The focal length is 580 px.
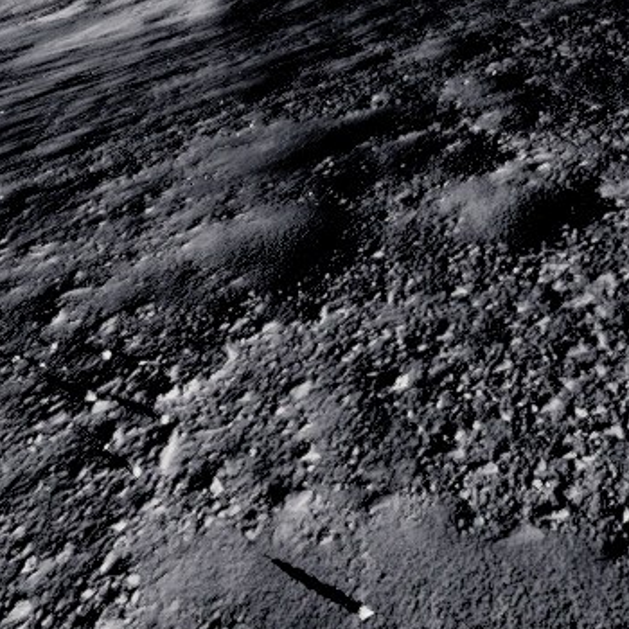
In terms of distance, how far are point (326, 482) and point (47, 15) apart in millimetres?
30575

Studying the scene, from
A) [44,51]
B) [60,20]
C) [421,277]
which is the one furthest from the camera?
[60,20]

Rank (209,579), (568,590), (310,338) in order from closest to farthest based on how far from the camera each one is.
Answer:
(568,590) < (209,579) < (310,338)

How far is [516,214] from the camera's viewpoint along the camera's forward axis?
3.08 m

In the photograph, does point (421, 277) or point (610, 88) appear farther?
point (610, 88)

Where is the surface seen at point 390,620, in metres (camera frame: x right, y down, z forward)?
(0.18, 0.76, 1.44)

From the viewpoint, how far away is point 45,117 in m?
7.87

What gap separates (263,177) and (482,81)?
2.13m

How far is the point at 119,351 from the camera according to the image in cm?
257

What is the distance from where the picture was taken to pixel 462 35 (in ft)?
22.0

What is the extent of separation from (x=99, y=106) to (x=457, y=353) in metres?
7.22

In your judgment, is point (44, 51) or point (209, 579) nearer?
point (209, 579)

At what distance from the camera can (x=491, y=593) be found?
148cm

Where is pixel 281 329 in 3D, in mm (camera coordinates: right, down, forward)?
(-159, 71, 2541)

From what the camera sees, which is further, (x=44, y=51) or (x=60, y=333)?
(x=44, y=51)

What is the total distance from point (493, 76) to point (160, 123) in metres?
3.23

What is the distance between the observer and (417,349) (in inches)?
90.8

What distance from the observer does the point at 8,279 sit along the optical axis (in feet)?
11.1

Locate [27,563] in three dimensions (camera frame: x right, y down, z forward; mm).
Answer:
(-901, 786, 1662)

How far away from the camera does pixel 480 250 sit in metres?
2.84

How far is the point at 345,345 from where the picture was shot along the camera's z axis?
7.82ft

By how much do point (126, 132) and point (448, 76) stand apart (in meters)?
3.23

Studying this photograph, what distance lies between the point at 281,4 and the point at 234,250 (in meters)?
13.8
